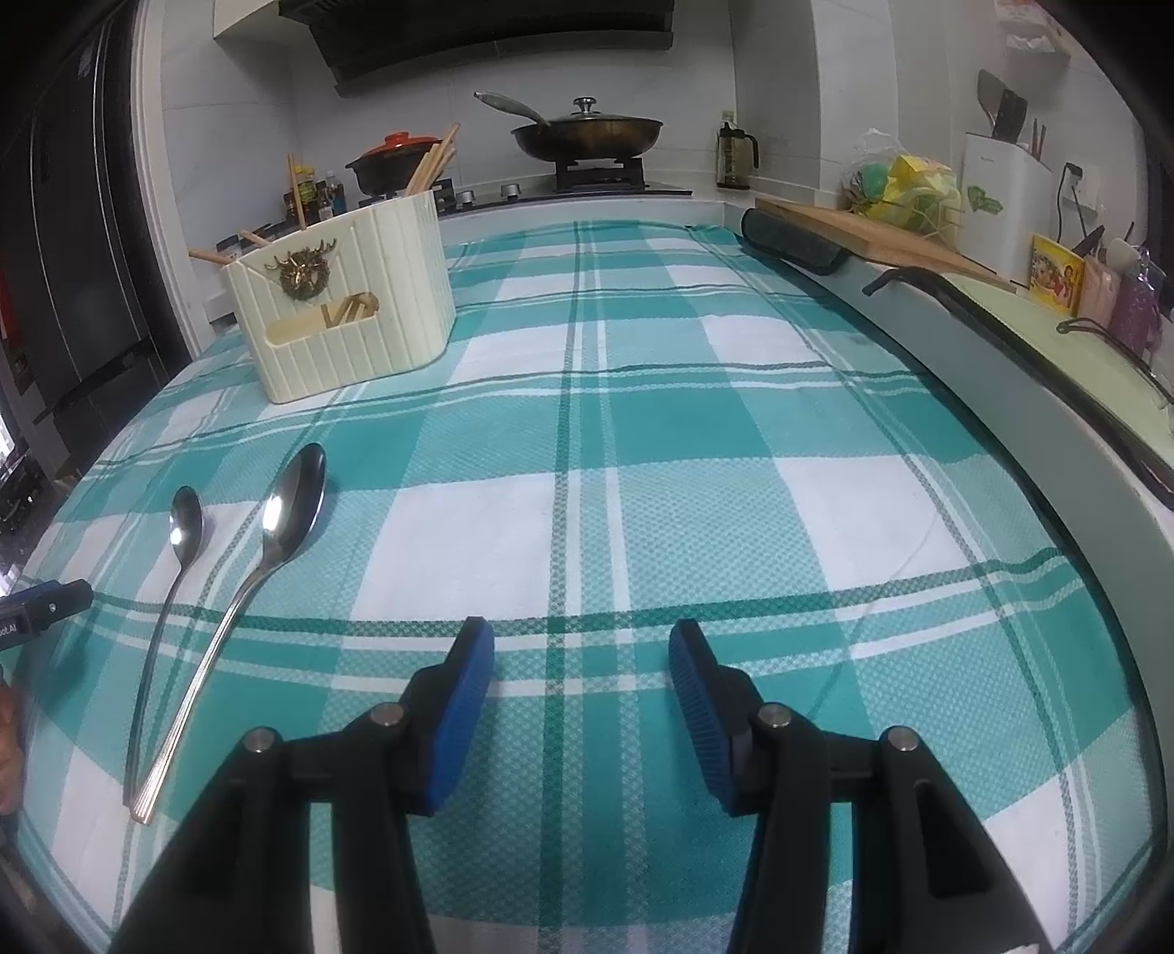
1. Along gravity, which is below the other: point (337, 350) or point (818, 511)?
It's point (818, 511).
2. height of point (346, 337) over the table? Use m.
Its height is 0.038 m.
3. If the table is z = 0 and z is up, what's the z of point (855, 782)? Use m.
Its height is 0.048 m.
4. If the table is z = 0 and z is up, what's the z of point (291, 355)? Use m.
It's 0.037 m up.
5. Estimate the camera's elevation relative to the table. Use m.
The camera is at 0.129 m.
